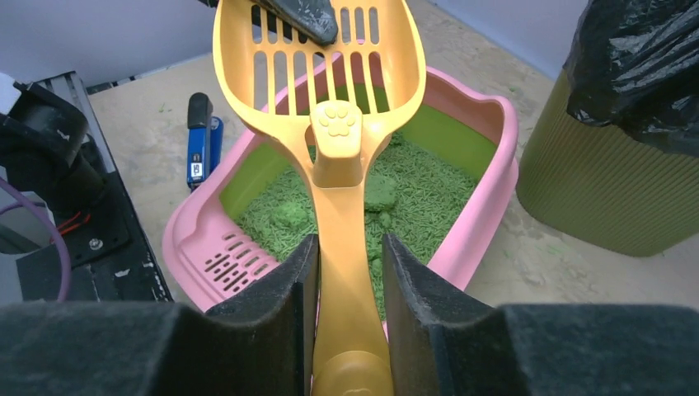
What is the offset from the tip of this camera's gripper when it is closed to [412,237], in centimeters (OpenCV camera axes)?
(6.8, 2.4, 27.2)

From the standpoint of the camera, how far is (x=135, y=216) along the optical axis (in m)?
0.450

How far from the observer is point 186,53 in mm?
693

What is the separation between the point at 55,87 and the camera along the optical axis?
58.8 cm

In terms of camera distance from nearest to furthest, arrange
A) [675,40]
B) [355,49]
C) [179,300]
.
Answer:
1. [355,49]
2. [675,40]
3. [179,300]

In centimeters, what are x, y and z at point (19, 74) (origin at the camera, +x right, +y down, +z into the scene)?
(-54.3, -20.8, 57.1)

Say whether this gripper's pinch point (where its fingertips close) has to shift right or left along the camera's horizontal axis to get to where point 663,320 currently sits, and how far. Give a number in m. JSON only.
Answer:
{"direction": "right", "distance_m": 0.031}

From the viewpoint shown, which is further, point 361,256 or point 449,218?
point 449,218

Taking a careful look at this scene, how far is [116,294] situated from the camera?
0.392 metres

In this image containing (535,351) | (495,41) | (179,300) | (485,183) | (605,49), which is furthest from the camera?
(495,41)

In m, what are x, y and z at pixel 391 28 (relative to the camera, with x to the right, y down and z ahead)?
(0.019, -0.096, 0.195)

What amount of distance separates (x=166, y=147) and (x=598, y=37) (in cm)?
53.2

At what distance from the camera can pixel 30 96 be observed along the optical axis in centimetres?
35.0

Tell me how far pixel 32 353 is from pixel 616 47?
33.5cm

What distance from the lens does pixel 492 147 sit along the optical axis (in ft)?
1.374

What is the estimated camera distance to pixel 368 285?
0.131 meters

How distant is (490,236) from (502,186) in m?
0.052

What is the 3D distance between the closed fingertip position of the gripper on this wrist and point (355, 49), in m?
0.107

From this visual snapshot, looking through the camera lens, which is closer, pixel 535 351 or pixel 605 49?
pixel 535 351

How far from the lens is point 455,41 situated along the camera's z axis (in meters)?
0.710

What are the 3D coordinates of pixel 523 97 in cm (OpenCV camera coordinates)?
(28.9, -18.4, 61.7)

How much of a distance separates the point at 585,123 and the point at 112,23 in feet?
2.314

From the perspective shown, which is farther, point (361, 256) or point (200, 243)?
point (200, 243)

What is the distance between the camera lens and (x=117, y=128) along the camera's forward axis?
545 millimetres

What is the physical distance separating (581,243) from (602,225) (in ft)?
0.137

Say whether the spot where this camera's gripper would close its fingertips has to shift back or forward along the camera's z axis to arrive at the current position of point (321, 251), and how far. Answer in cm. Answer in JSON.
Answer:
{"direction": "back", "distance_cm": 3.0}

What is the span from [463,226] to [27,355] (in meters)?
0.295
